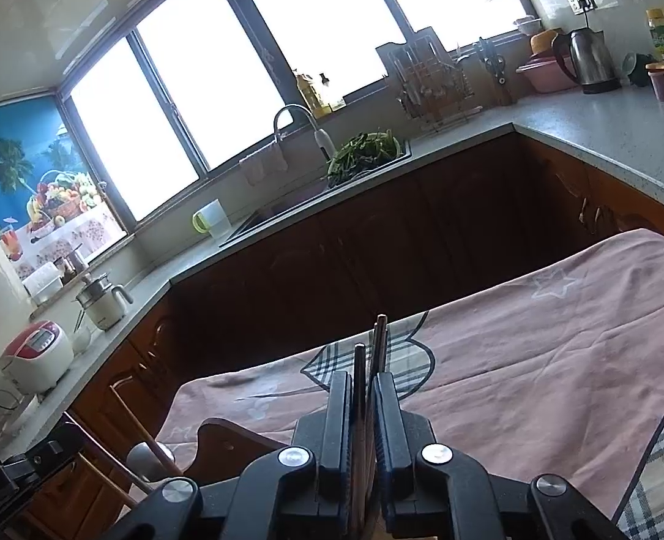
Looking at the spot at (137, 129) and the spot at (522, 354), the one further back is the spot at (137, 129).
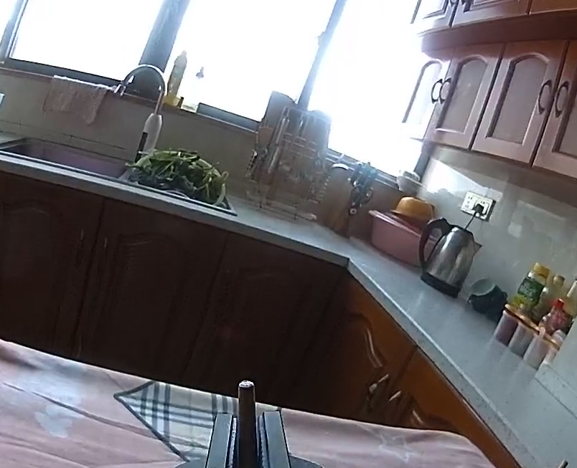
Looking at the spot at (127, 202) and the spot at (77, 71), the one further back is the spot at (77, 71).
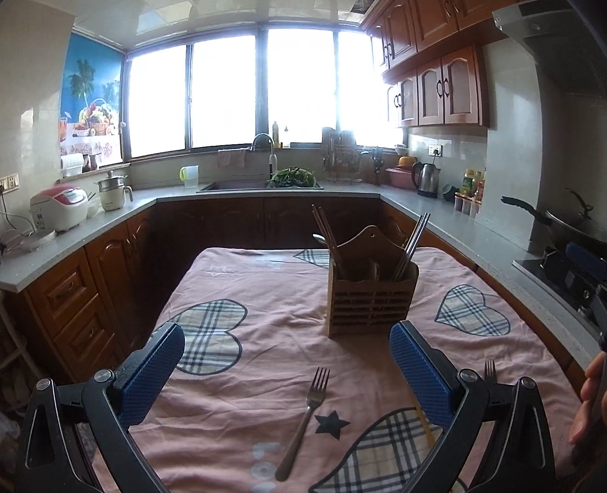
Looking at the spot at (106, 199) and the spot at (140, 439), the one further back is the spot at (106, 199).
